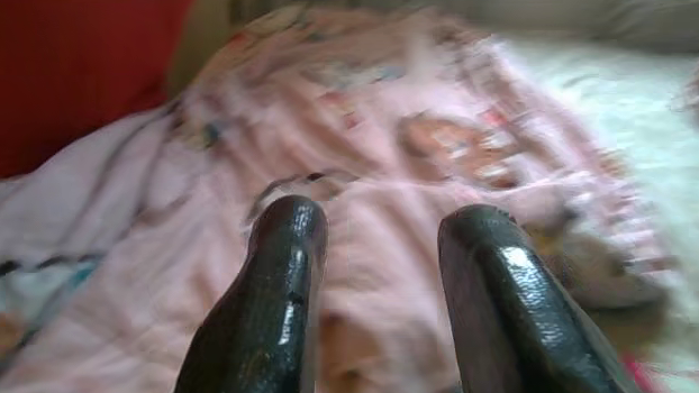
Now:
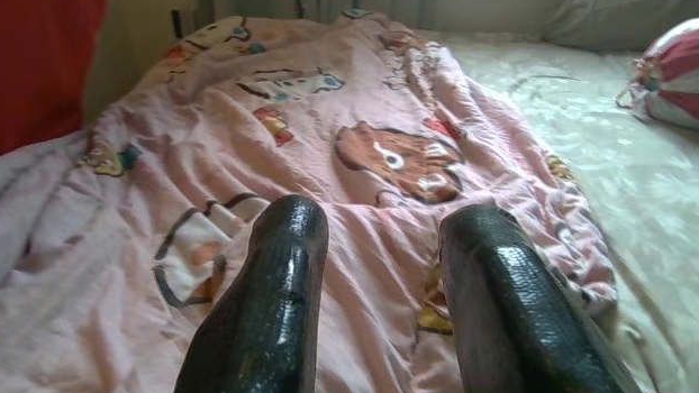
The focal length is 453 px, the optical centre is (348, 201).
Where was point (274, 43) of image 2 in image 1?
[332, 33]
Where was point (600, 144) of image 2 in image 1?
[654, 144]
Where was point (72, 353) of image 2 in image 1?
[183, 298]
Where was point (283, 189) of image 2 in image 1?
[352, 171]
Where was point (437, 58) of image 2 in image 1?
[489, 56]
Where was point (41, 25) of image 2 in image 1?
[146, 11]
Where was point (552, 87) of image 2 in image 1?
[605, 87]
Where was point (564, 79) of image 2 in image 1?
[617, 79]
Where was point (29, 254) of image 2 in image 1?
[143, 212]
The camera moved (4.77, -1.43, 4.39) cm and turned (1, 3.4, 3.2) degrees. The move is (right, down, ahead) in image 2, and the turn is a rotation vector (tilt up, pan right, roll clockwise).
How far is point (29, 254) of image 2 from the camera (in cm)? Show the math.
Match in image 1: (143, 212)
Lens distortion: small
Without the rotation = (143, 212) rotated by (-1, -3.4, -3.2) degrees = (111, 233)
Parallax in x = 111 − 29 = 82 px
Pixels from centre = 111 − 348 = -237 px
Depth = (focal length × move right − pixels from centre × move ahead) / parallax = (453 × 4.77 − (-237) × 4.39) / 82 = (2160.81 − (-1040.43)) / 82 = 3201.24 / 82 = 39.0 cm
